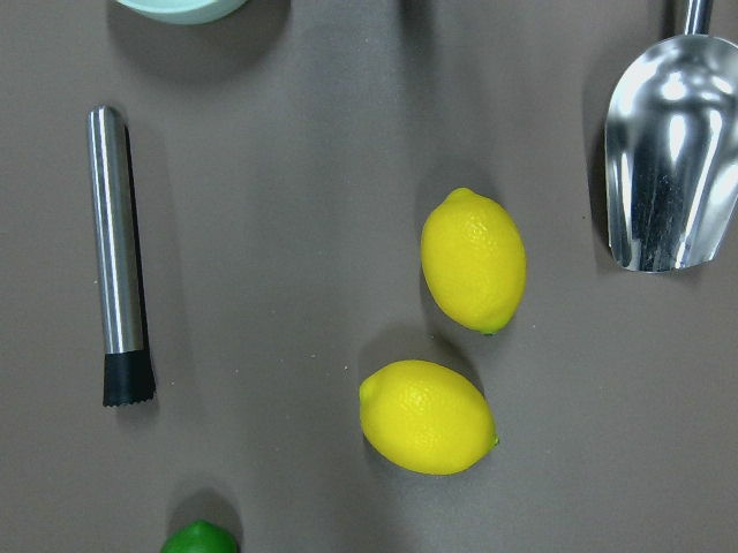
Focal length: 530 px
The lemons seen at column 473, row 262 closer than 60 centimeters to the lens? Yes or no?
yes

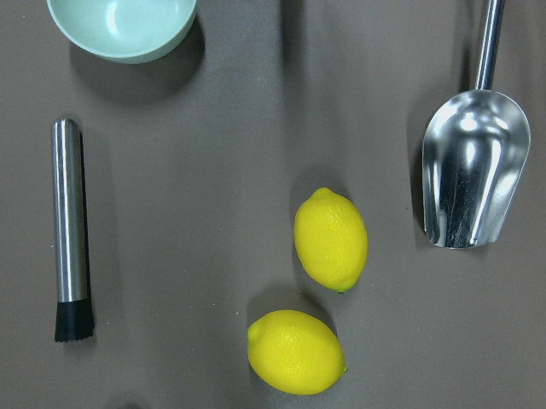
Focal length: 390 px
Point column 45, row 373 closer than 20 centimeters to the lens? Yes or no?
no

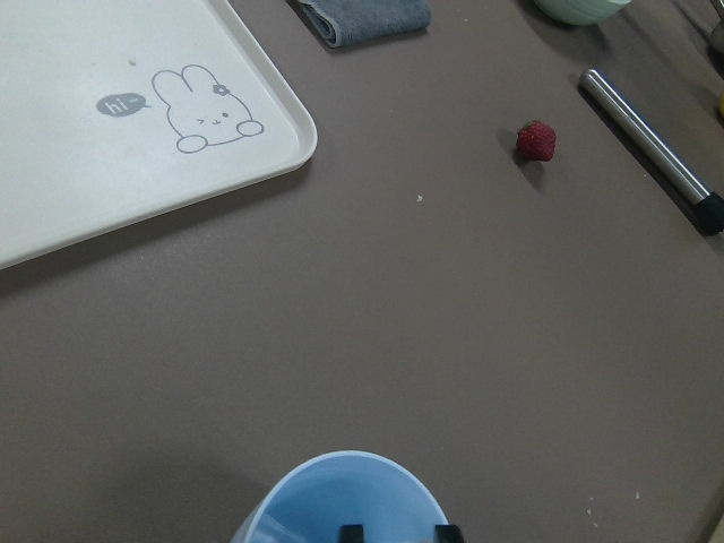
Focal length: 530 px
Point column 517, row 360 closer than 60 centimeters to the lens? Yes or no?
yes

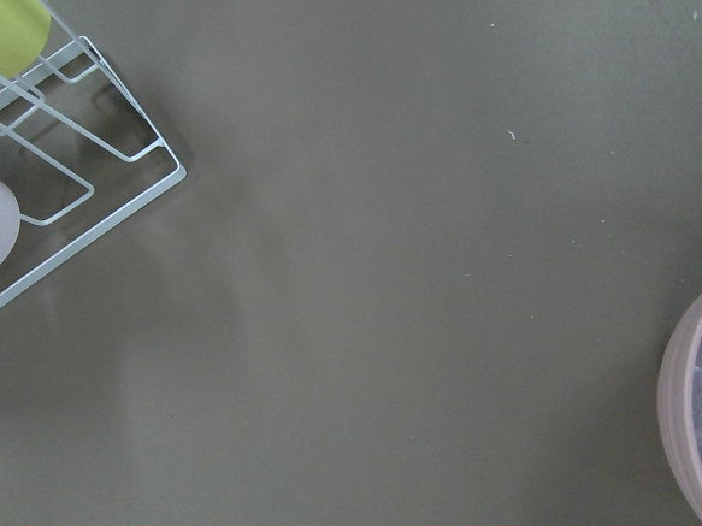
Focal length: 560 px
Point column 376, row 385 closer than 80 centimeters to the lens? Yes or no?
yes

